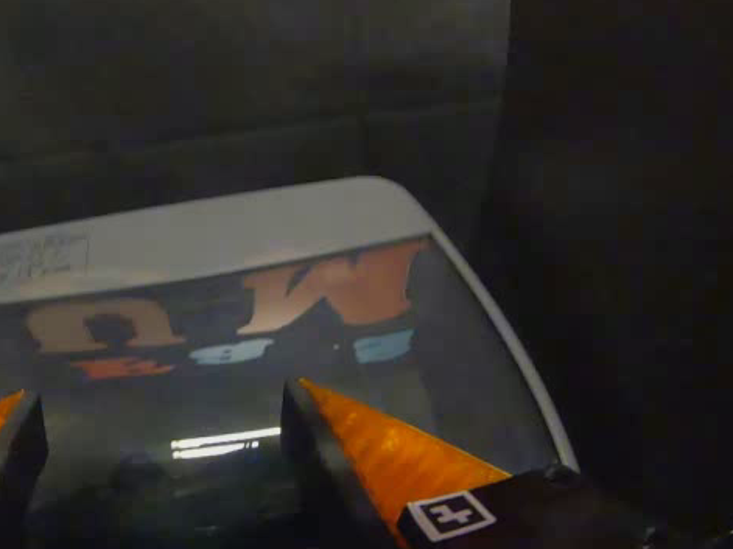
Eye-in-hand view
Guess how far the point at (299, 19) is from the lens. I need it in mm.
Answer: 430 millimetres
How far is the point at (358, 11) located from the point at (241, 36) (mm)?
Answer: 123 millimetres
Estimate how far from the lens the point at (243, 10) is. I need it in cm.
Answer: 40.2 centimetres
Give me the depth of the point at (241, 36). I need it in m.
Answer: 0.420 metres
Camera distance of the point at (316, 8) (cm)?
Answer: 42.8 centimetres
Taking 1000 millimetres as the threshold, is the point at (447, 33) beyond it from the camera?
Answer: no
